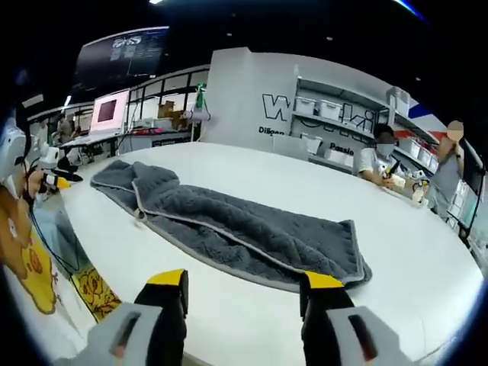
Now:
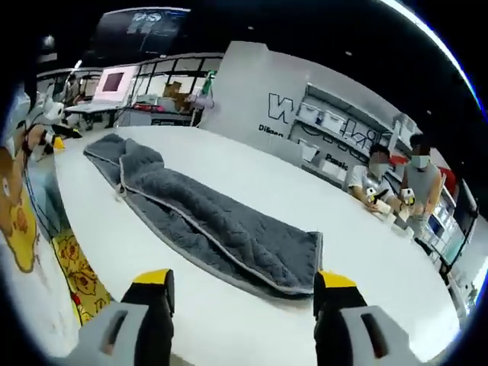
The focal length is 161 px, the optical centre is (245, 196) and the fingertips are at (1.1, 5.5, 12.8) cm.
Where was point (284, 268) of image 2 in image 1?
[331, 261]
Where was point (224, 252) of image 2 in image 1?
[268, 258]
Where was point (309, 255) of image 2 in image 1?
[347, 244]
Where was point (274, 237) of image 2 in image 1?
[311, 233]
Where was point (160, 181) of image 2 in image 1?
[183, 198]
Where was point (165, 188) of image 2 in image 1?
[189, 205]
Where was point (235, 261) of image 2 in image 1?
[282, 266]
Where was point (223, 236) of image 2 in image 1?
[263, 242]
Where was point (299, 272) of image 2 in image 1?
[343, 262]
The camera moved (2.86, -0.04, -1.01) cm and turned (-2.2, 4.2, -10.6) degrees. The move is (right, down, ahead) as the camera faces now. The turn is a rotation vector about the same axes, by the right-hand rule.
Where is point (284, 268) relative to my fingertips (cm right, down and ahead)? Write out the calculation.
Same point in image 1: (331, 261)
Lens distortion: too large to triangulate
Estimated depth ≈ 19.5 cm
Right of the camera ≈ 5.3 cm
Down from the camera ≈ 9.6 cm
Offset = (right, down, depth) - fingertips = (5.3, 9.6, 19.5) - (1.1, 5.5, 12.8) = (4.2, 4.1, 6.7) cm
Between the fingers? no
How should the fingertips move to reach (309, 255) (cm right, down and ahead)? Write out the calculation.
Same point in image 1: (347, 244)
Lens distortion: too large to triangulate
Estimated depth ≈ 24.9 cm
Right of the camera ≈ 11.2 cm
Down from the camera ≈ 10.2 cm
Offset = (right, down, depth) - fingertips = (11.2, 10.2, 24.9) - (1.1, 5.5, 12.8) = (10.1, 4.7, 12.1) cm
Between the fingers? no
